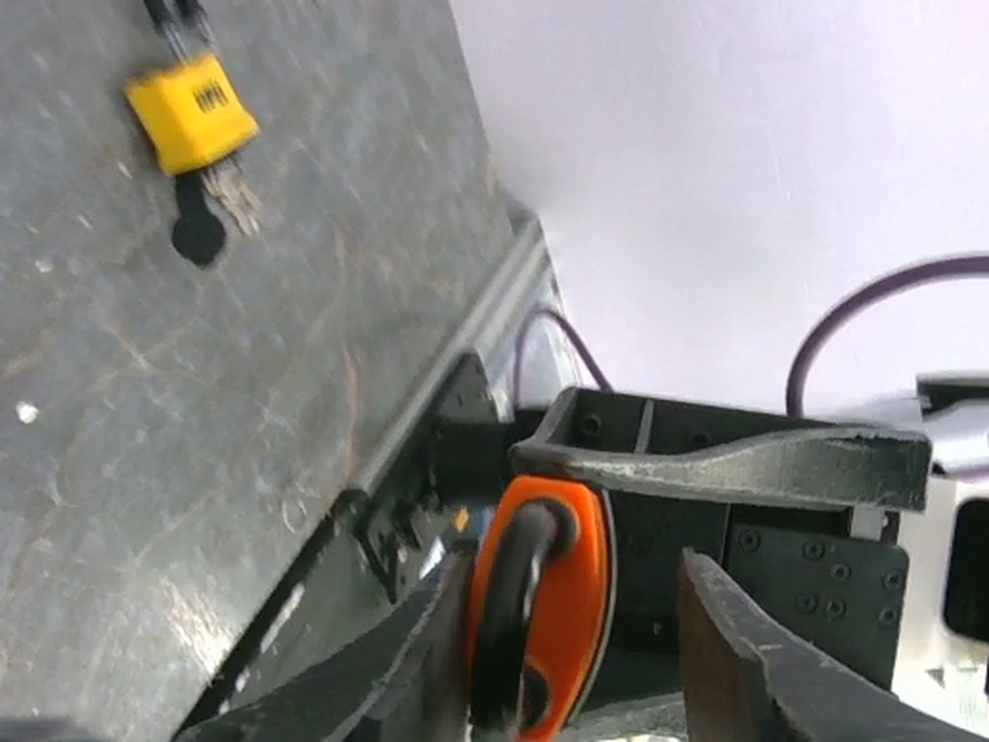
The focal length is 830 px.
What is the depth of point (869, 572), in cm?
22.9
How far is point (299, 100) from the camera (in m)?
0.45
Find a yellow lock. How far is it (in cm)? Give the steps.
Position in the image: (196, 119)
Edges: (148, 134), (234, 91)
Apparent span = sqrt((234 - 148)^2 + (134 - 91)^2) = 96 px
Physical span ≈ 4.3 cm
Distance = focal length * physical span / apparent span = 830 * 4.3 / 96 = 37.2 cm
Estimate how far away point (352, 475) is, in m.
0.50
